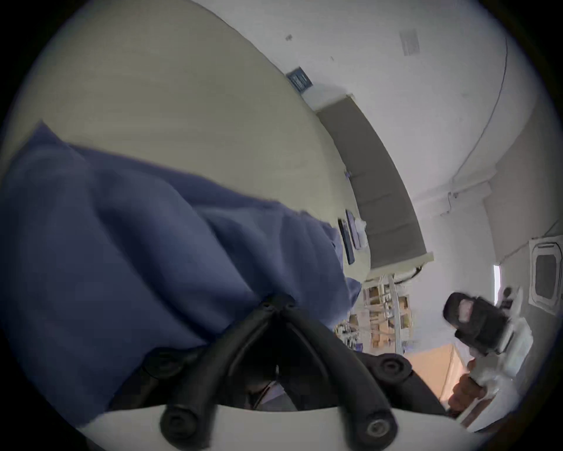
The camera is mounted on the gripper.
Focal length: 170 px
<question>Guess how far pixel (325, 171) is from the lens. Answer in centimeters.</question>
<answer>45.3 cm.</answer>
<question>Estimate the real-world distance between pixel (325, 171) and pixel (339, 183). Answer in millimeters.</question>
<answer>133 mm.</answer>
